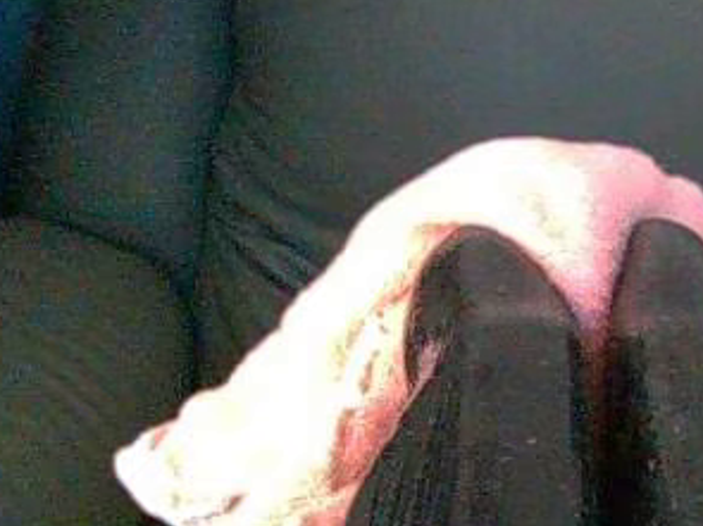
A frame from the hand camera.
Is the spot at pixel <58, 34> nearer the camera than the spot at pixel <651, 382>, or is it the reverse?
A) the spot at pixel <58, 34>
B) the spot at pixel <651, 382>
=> B)
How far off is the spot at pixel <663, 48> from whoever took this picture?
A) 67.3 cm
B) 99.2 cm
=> A)
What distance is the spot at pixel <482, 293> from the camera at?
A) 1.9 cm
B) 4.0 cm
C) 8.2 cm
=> C)
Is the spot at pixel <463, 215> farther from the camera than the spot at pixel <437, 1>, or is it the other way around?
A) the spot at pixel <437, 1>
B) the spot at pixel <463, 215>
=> A)
